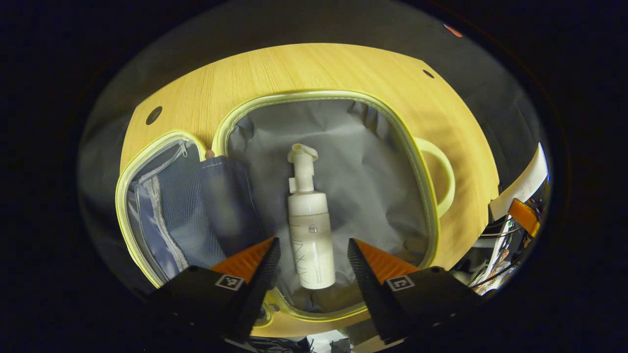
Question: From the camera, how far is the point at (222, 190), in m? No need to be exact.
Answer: 0.13 meters.

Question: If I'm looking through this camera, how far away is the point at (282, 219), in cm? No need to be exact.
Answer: 19 centimeters.

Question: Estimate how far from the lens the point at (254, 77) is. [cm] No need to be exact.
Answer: 22 centimeters.

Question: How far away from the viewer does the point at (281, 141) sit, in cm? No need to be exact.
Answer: 21 centimeters.

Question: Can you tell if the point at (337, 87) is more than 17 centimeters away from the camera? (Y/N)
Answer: Y.

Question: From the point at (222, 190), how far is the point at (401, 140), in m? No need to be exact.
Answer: 0.21 meters.

